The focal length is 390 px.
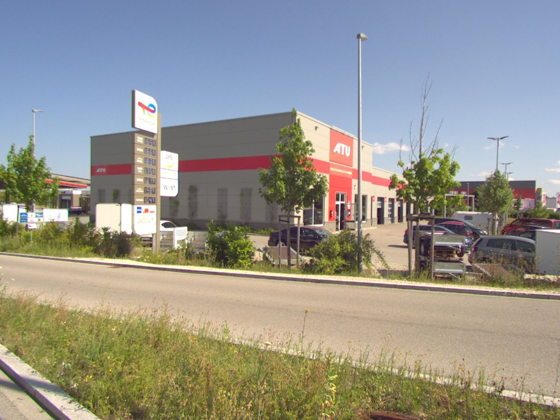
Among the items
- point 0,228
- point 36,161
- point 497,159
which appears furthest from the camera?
point 497,159

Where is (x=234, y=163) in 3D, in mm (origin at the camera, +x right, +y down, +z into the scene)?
(-3666, -3709, 31554)

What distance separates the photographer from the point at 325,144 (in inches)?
1295

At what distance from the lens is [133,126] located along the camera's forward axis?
578 inches

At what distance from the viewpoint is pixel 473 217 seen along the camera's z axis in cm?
4001

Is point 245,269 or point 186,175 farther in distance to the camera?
point 186,175

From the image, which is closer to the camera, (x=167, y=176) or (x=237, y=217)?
(x=167, y=176)

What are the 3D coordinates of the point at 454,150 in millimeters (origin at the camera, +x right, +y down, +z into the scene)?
(4801, -1580, 10646)

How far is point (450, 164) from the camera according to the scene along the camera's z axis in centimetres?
1024

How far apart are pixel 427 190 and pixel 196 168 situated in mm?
25500

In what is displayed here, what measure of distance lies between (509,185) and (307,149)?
68.9ft

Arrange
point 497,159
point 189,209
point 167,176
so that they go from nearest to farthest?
point 167,176 < point 497,159 < point 189,209

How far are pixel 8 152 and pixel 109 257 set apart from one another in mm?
9158

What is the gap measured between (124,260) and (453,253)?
12095mm

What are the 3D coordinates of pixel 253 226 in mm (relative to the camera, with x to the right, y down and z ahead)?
(-2041, 1304, 30533)

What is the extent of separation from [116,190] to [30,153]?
19.3 metres

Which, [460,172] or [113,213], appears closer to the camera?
[460,172]

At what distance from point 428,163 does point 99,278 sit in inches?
361

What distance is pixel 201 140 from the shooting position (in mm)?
33503

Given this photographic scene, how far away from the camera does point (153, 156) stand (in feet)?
51.6

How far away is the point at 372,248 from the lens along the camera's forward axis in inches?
487

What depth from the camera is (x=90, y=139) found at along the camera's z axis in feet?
136

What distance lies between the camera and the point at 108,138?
4007 cm
